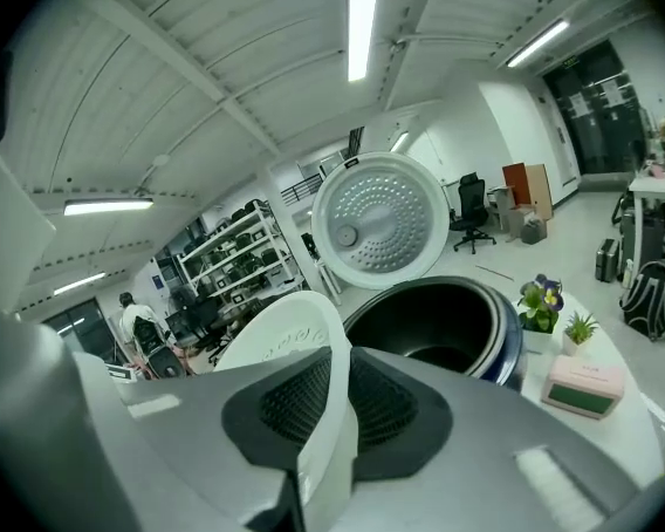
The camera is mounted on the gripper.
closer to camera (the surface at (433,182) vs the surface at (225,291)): the surface at (433,182)
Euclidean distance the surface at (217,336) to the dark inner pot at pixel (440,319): 3.4 m
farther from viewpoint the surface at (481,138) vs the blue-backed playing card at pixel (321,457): blue-backed playing card not visible
